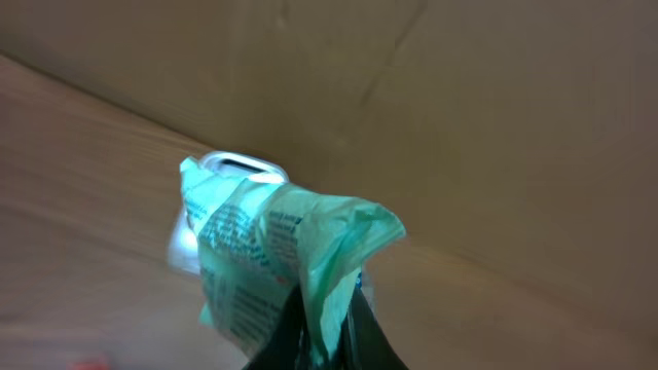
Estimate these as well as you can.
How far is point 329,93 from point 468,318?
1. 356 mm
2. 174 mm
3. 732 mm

1

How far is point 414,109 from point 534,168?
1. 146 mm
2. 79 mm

1

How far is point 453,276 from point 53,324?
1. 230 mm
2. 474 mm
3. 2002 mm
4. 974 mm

2

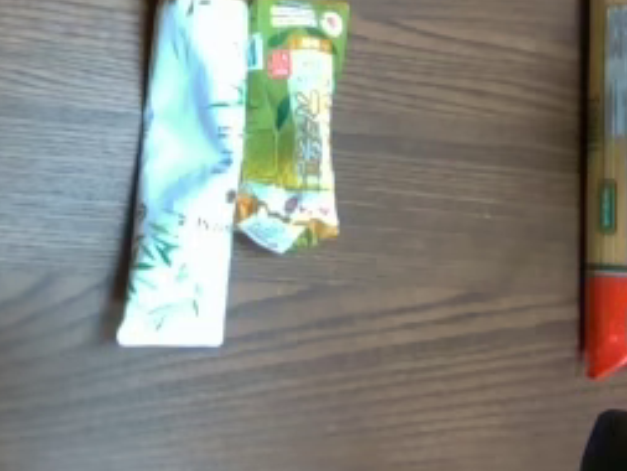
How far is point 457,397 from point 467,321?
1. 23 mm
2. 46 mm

2

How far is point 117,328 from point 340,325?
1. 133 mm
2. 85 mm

1

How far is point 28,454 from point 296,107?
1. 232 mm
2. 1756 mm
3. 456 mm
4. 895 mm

1

